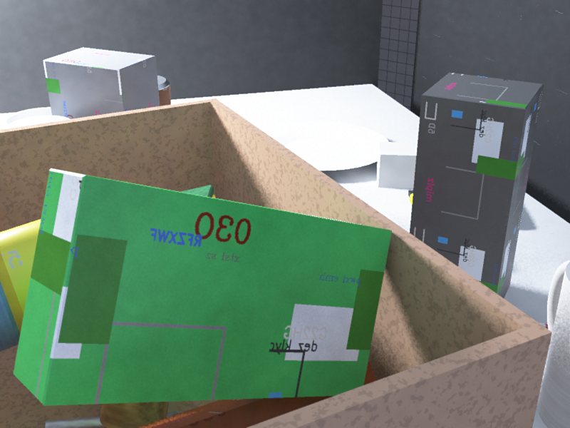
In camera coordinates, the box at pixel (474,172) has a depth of 534 mm.
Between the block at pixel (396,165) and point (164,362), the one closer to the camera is point (164,362).
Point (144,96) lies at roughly 749 mm from the camera.
